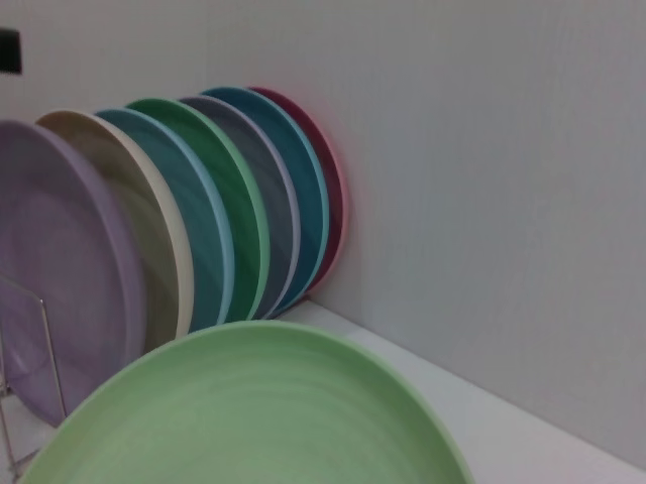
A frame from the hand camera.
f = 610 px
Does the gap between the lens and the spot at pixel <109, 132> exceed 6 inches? yes
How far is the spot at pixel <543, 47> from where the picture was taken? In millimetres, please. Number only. 375
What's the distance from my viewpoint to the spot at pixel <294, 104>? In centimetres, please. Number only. 50.3
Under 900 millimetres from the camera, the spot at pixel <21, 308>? yes
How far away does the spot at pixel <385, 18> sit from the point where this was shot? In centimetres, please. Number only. 43.1
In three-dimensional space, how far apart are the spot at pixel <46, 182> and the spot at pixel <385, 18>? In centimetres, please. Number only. 25.2
